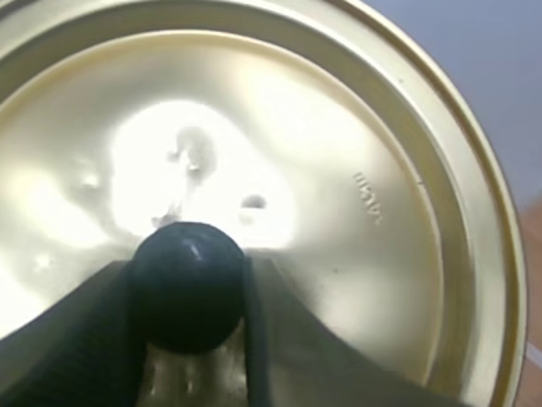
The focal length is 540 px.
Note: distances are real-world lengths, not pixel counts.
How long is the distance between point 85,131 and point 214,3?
0.049 m

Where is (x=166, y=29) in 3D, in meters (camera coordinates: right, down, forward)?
(-0.029, -0.049, 0.148)

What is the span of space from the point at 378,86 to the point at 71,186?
0.288ft

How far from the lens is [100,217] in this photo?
0.143 meters

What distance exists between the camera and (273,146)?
0.490 ft

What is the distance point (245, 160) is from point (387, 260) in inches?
1.88

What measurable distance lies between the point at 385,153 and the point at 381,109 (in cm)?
1.3

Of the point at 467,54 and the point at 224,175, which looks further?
the point at 467,54

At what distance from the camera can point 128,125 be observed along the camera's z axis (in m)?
0.145

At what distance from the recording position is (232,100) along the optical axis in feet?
0.489

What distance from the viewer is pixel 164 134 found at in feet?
0.479

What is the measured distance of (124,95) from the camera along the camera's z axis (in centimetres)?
14.6

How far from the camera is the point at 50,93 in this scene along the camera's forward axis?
14.4cm

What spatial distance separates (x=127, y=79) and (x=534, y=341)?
0.446m

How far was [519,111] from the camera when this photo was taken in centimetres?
44.8

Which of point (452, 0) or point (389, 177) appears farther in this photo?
point (452, 0)

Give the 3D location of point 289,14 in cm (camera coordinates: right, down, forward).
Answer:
(0.5, -5.2, 14.6)

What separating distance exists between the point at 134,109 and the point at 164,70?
14mm

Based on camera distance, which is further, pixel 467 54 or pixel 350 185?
pixel 467 54

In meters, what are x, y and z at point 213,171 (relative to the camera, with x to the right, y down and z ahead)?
(-0.016, -0.009, 0.147)

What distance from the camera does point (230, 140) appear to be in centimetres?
14.8
